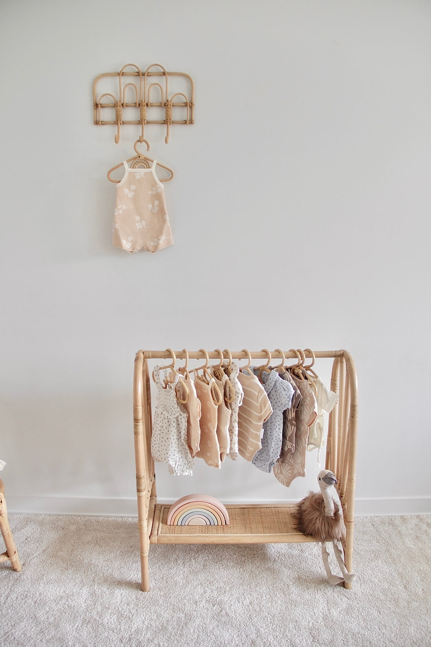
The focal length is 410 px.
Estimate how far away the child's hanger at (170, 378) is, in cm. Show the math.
Opposite edges: (166, 350), (189, 399)
Real span ≈ 19.9 cm
Apparent span = sqrt((189 - 166)^2 + (399 - 350)^2) = 54 px
Depth = focal length * real span / apparent span = 410 * 19.9 / 54 = 151.1 cm
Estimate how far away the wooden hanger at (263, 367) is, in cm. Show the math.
Opposite edges: (264, 348), (262, 384)
Real span ≈ 13.6 cm
Apparent span = sqrt((264 - 262)^2 + (384 - 348)^2) = 36 px
Depth = focal length * real span / apparent span = 410 * 13.6 / 36 = 154.9 cm
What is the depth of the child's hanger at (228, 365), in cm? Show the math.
Opposite edges: (226, 349), (228, 376)
Real span ≈ 10.6 cm
Apparent span = sqrt((228 - 226)^2 + (376 - 349)^2) = 27 px
Depth = focal length * real span / apparent span = 410 * 10.6 / 27 = 161.0 cm
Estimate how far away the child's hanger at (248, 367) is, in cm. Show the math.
Opposite edges: (243, 349), (248, 375)
Real span ≈ 9.8 cm
Apparent span = sqrt((248 - 243)^2 + (375 - 349)^2) = 26 px
Depth = focal length * real span / apparent span = 410 * 9.8 / 26 = 154.5 cm
